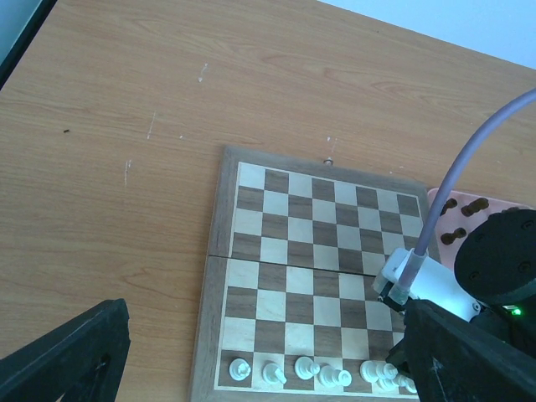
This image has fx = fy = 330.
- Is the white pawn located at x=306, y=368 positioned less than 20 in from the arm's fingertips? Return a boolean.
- True
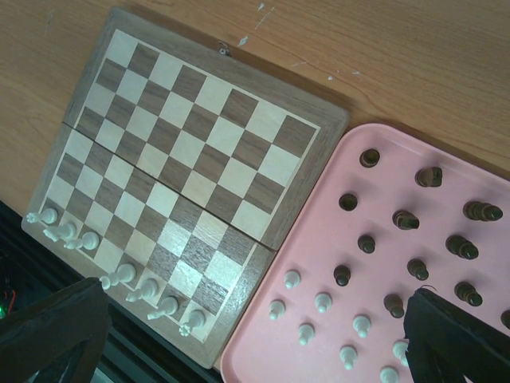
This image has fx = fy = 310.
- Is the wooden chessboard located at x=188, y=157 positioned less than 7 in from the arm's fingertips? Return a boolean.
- False
